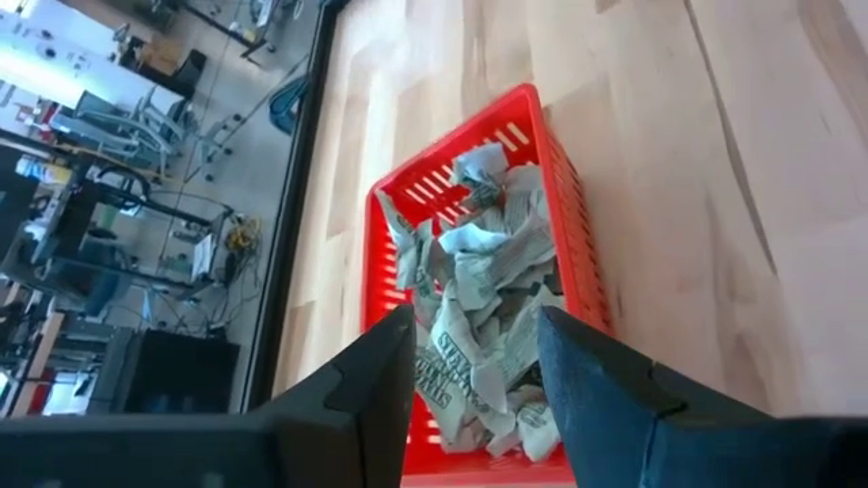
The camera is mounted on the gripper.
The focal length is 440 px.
- Tell me the sideways offset of the red basket @ column 570, row 244 relative to the end effector.
[A] left: 1.4 in [B] right: 1.4 in
- [B] right: 1.4 in
- Would the hand remain short of the red basket @ column 570, row 244 following a 1 in forward move along its axis?
[A] No [B] Yes
- [B] Yes
